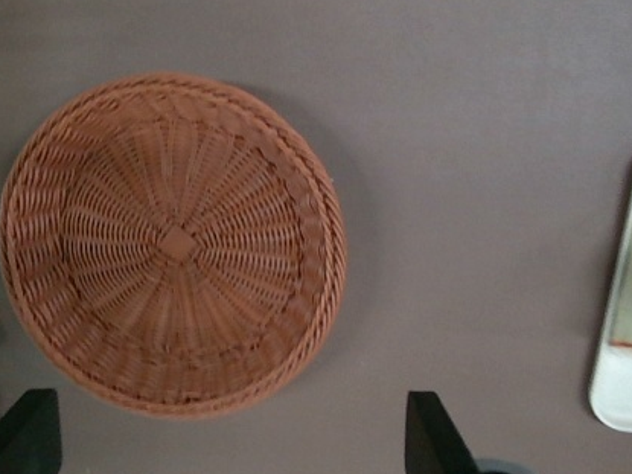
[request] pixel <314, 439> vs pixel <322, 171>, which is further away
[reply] pixel <314, 439>
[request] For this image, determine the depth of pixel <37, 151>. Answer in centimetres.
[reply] about 46.7 cm
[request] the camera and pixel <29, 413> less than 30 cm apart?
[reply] yep
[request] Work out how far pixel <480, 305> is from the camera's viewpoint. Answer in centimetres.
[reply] about 54.5 cm
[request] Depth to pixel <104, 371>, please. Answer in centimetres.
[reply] about 52.3 cm
